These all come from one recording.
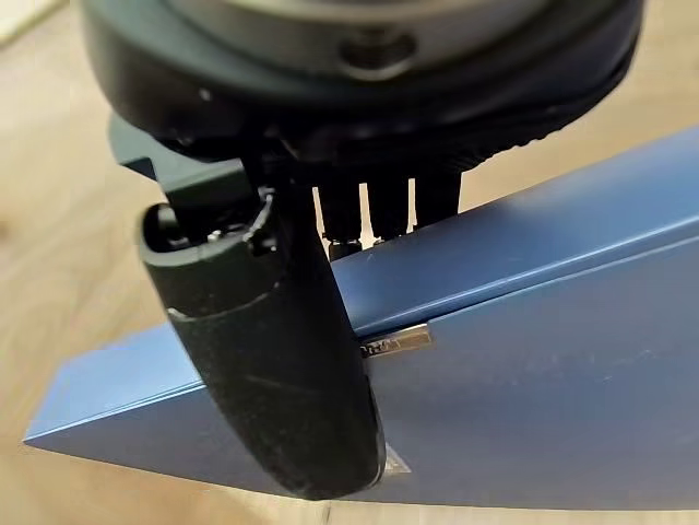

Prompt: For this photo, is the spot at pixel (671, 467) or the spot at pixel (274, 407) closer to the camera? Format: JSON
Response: {"answer": "spot at pixel (274, 407)"}

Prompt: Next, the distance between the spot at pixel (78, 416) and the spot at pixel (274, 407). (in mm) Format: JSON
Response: {"answer_mm": 99}

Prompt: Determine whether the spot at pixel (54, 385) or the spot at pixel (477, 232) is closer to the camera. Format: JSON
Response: {"answer": "spot at pixel (477, 232)"}

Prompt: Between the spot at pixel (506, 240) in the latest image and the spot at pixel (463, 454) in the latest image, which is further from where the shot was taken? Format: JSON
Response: {"answer": "spot at pixel (463, 454) in the latest image"}

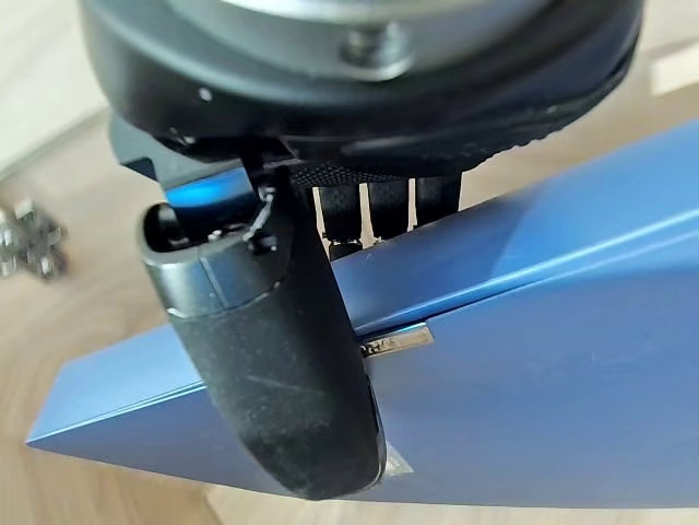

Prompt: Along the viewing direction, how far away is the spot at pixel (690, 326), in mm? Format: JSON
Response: {"answer_mm": 78}

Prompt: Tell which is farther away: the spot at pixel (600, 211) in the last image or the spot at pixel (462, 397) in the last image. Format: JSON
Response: {"answer": "spot at pixel (462, 397) in the last image"}

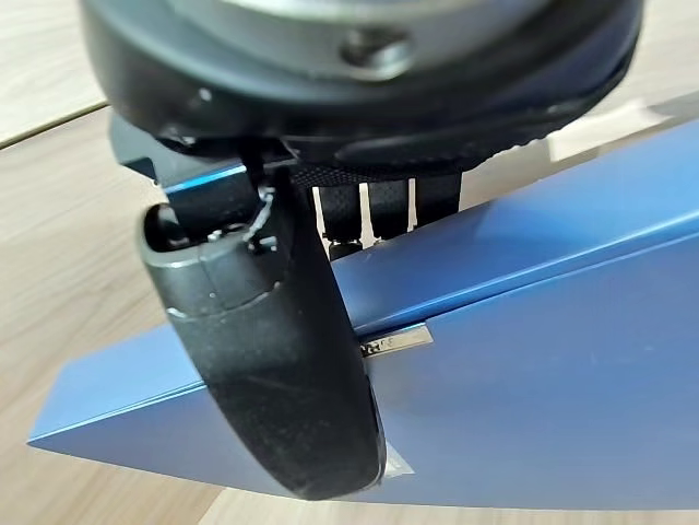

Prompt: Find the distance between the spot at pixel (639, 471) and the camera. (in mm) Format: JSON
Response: {"answer_mm": 142}

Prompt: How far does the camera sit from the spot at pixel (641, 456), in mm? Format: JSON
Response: {"answer_mm": 131}

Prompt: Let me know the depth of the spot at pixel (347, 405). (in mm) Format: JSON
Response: {"answer_mm": 68}

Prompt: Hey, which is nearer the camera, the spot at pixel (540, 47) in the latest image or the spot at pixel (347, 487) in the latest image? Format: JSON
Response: {"answer": "spot at pixel (540, 47) in the latest image"}

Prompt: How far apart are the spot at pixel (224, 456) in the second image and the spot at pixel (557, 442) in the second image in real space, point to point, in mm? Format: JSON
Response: {"answer_mm": 134}

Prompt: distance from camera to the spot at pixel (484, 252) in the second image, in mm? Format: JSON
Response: {"answer_mm": 79}

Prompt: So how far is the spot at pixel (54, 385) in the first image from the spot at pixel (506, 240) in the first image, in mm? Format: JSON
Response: {"answer_mm": 177}

